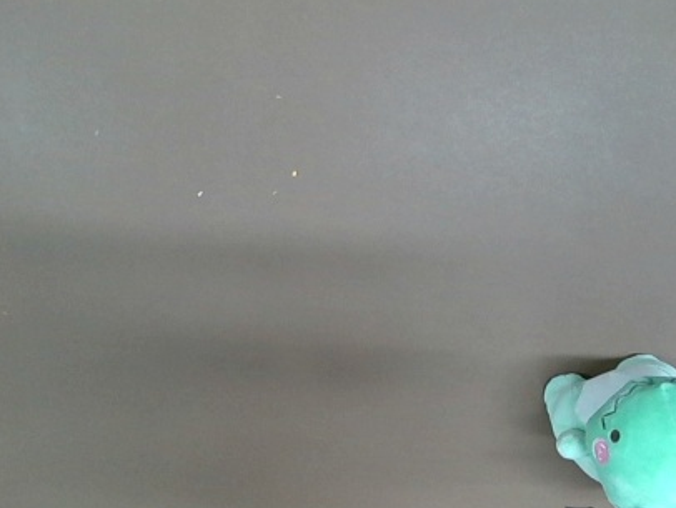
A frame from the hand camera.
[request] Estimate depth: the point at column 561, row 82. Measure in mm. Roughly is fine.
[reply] Looks like 510 millimeters.
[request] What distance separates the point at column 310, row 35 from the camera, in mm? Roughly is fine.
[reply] I'd say 535 millimeters.
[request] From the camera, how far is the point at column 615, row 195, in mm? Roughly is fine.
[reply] It's about 514 millimeters away.
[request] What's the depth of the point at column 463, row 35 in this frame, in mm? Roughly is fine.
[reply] Estimated at 517 millimeters.
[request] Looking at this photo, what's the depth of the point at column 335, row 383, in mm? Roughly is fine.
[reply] Somewhere near 568 millimeters.
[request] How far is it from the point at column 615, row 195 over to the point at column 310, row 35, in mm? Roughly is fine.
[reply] roughly 282 millimeters
